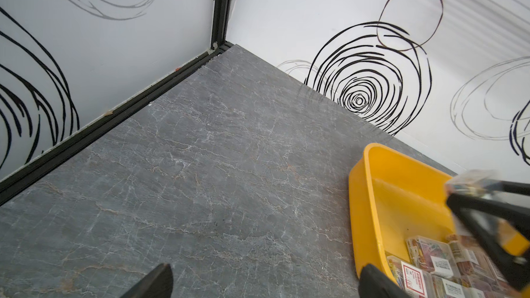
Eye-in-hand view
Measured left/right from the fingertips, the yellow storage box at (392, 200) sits 248 mm right.
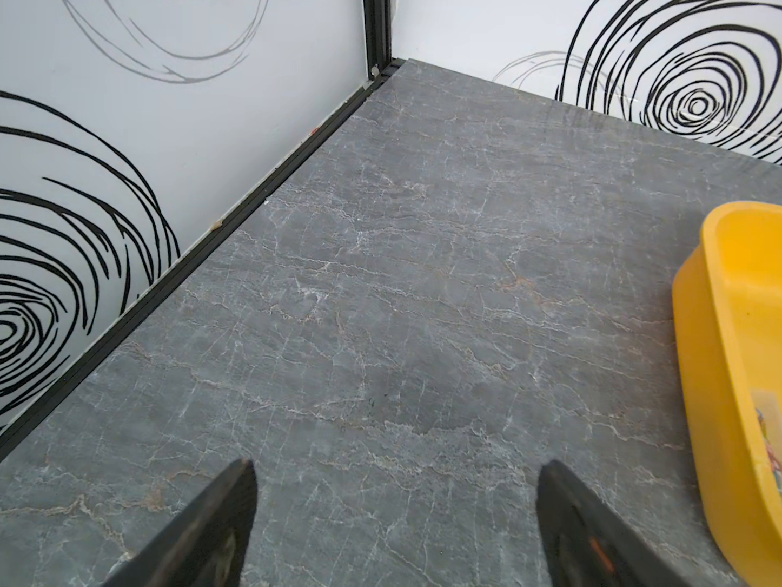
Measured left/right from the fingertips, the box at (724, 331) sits 192 mm right.
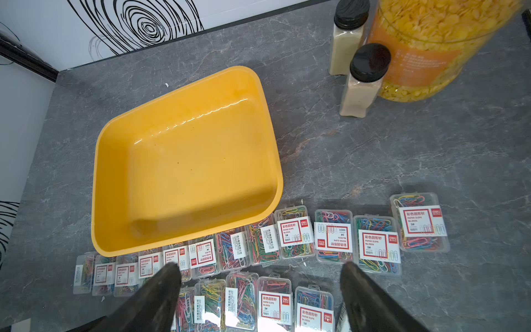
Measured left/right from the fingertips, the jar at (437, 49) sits 192 mm right.
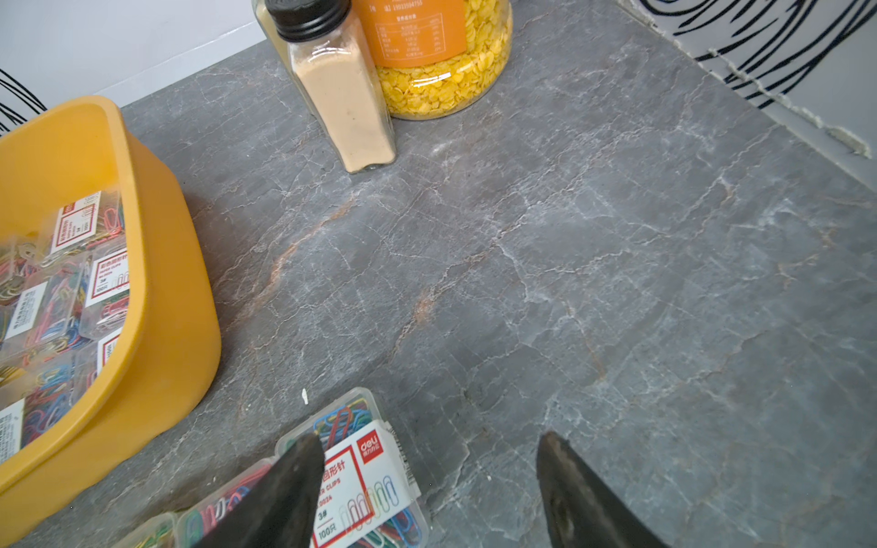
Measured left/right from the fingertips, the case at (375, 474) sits 25 mm left.
